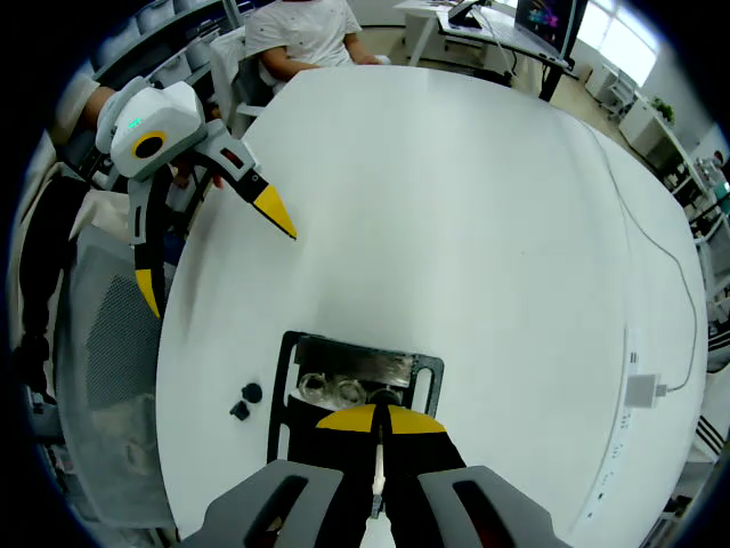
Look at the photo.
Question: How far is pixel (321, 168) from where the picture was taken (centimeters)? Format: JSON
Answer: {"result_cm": 24.7}

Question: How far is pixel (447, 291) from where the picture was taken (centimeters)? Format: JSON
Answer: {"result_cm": 20.2}

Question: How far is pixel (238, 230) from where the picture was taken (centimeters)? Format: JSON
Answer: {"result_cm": 23.2}

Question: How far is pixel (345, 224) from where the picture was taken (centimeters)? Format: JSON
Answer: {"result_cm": 22.5}

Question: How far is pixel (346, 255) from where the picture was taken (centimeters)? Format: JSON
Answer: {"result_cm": 21.6}

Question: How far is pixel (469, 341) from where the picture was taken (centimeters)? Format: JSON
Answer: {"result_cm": 19.0}

